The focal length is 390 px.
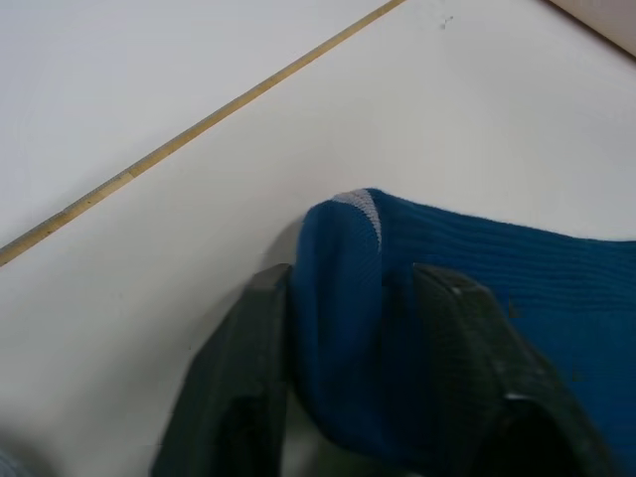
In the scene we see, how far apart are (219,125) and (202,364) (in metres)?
0.081

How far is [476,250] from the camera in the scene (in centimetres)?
11.4

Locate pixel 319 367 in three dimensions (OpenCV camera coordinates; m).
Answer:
(0.000, 0.027, 0.082)

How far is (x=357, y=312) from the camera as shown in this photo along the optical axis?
0.306ft

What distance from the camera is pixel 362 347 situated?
0.091 metres

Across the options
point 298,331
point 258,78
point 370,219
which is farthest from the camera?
point 258,78

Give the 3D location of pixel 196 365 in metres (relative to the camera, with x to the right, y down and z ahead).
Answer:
(-0.020, 0.021, 0.065)

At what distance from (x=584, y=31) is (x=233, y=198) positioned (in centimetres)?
23.9

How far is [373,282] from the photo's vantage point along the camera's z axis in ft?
0.319

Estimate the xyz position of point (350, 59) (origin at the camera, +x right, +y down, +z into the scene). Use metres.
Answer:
(0.013, -0.070, 0.153)

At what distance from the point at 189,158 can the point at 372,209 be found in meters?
0.055

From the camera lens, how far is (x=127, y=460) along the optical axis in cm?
8.1

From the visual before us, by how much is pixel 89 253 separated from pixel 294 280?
0.183ft

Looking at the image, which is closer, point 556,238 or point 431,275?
point 431,275

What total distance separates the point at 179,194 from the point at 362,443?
0.256 ft

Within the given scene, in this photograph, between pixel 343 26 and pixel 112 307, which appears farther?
pixel 343 26

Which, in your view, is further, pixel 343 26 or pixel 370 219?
pixel 343 26

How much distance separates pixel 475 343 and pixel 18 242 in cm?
10.6

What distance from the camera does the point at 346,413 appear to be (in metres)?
0.081

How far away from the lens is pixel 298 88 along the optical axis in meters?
0.138

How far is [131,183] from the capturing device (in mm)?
108

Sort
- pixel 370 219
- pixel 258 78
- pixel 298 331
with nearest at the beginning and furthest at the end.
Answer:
1. pixel 298 331
2. pixel 370 219
3. pixel 258 78

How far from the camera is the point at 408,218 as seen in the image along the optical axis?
4.39 inches
